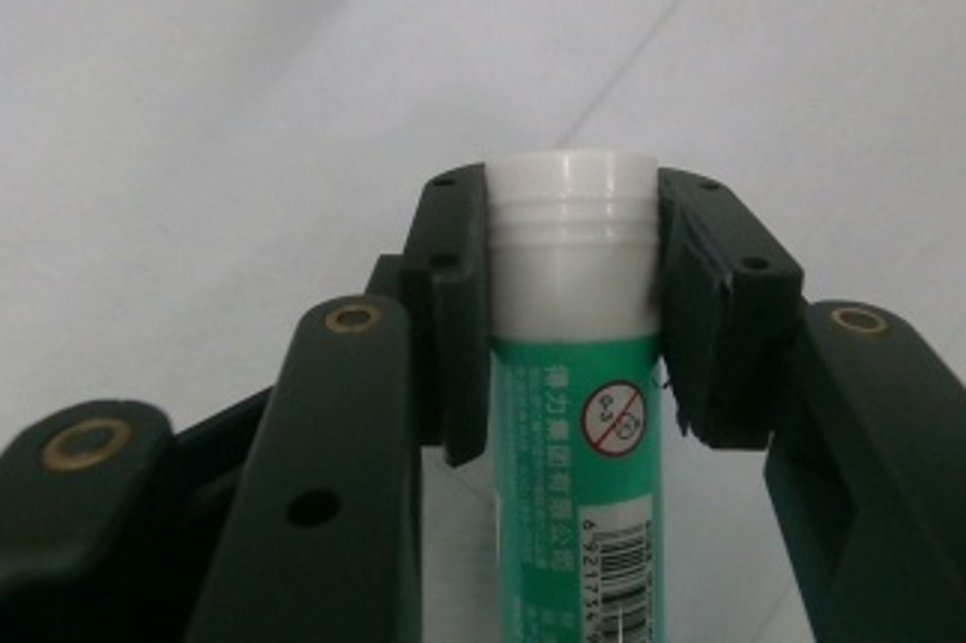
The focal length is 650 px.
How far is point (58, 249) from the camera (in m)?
0.129
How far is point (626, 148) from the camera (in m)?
0.140
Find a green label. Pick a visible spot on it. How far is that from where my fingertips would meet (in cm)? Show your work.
Where the fingertips would meet: pixel (555, 256), depth ~ 10.8 cm
Green label: pixel (575, 390), depth ~ 8.0 cm
Forward = object depth - fingertip depth = 8.0 - 10.8 = -2.8 cm
Right of the fingertips ~ 0.1 cm
Down from the fingertips ~ 1.8 cm
Distance = sqrt(forward**2 + right**2 + down**2) = sqrt((-2.8)**2 + 0.1**2 + 1.8**2) = 3.3 cm
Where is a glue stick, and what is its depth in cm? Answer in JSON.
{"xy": [572, 216], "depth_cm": 8.1}
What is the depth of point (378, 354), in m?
0.071
